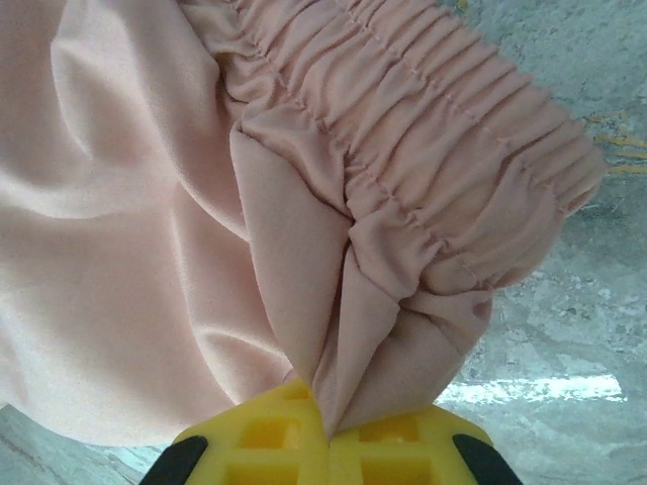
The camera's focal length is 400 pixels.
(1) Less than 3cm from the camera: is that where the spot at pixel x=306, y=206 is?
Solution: no
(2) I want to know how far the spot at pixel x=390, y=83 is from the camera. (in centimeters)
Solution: 7.4cm
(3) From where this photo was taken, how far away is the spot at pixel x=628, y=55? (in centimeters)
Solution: 9.9cm
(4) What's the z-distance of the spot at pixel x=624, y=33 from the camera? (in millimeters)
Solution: 98mm
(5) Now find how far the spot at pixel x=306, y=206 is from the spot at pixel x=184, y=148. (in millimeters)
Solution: 36mm
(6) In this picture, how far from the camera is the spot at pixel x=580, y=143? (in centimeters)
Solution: 7.0cm
